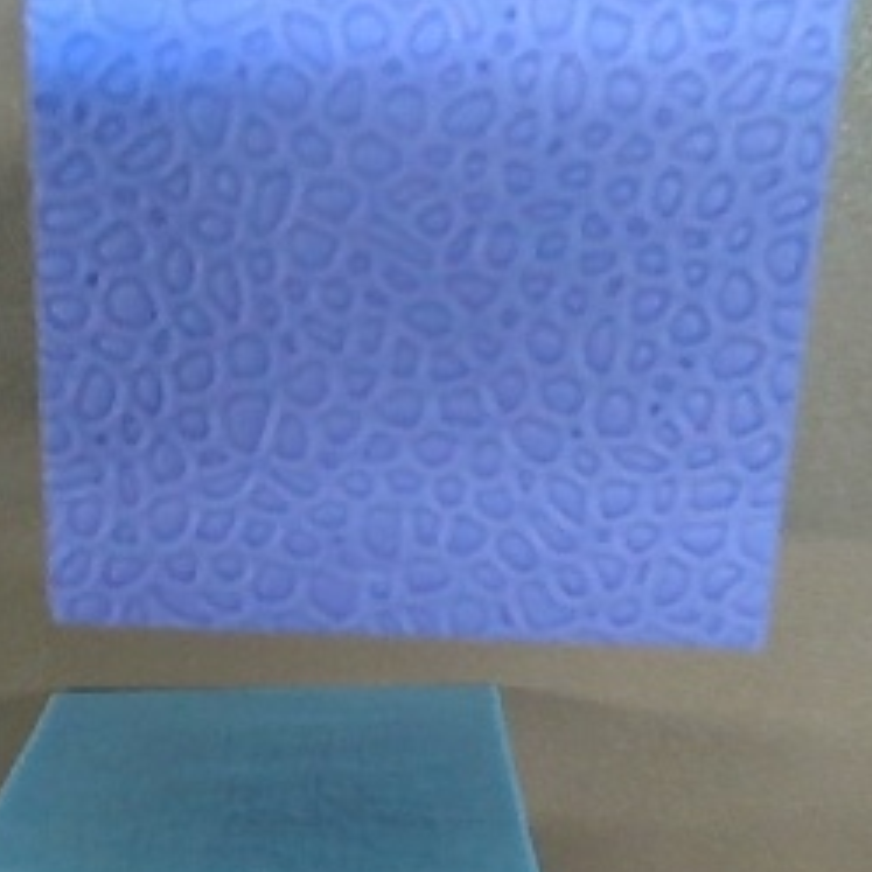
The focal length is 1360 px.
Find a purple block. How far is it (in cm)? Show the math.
Pixel: (436, 145)
Edge pixels: (36, 232), (813, 254)
Apparent span = √((813 - 36)² + (254 - 232)²) = 777 px
Actual span ≈ 9.4 cm
Distance = focal length × actual span / apparent span = 1360 × 9.4 / 777 = 16.5 cm
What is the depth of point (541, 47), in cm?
15.6
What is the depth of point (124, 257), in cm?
16.4
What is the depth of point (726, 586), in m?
0.17
